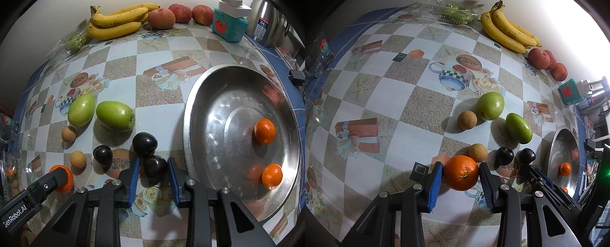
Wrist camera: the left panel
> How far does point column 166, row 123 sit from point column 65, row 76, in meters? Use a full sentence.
Measured point to point, point column 65, row 76 and point column 166, row 123 are 0.282 m apart.
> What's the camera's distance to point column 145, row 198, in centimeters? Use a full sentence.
Relative to the camera, point column 145, row 198 sits at a depth of 12.3 cm.
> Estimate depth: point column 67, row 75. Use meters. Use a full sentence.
Relative to the camera, point column 67, row 75 sits at a depth of 0.218 m.
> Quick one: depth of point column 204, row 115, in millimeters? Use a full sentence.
The depth of point column 204, row 115 is 137 mm.
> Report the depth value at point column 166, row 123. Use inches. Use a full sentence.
The camera sees point column 166, row 123 at a depth of 5.8 in.
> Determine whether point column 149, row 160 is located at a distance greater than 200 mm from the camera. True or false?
False
